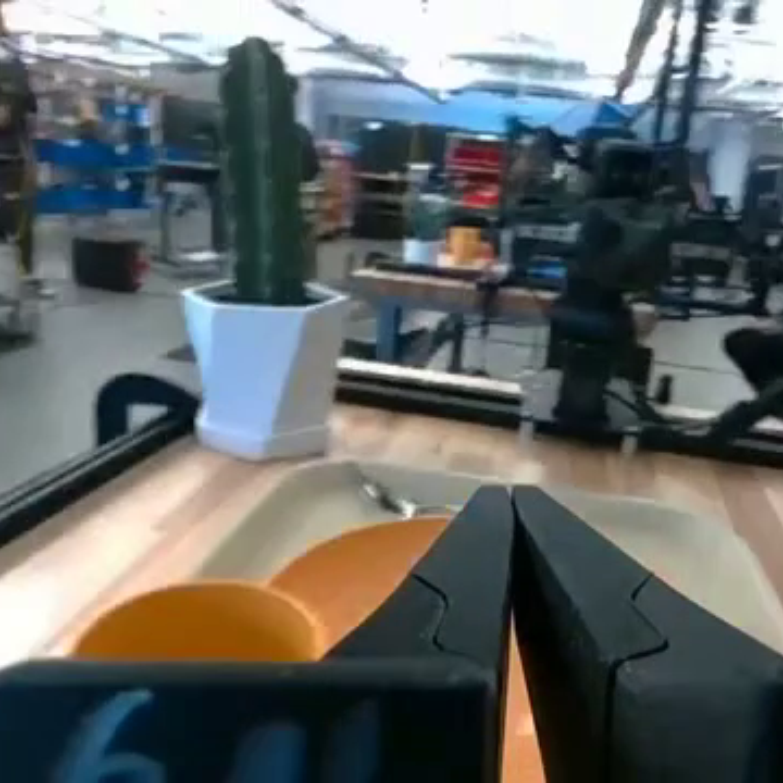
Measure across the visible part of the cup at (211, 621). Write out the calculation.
True size ≈ 7.4 cm
Opposite edges: (97, 620), (321, 622)
Size in the image = √((321 − 97)² + (622 − 620)²) = 224 px
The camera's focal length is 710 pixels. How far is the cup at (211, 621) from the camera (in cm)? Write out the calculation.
Distance from the camera = focal length × true size / size in the image = 710 × 7.4 / 224 = 23.5 cm
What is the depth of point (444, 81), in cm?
417.3
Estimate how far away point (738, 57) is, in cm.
411.4
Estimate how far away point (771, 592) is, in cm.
46.5
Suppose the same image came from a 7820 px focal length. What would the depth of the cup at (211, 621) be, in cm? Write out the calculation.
Distance from the camera = focal length × true size / size in the image = 7820 × 7.4 / 224 = 258.3 cm
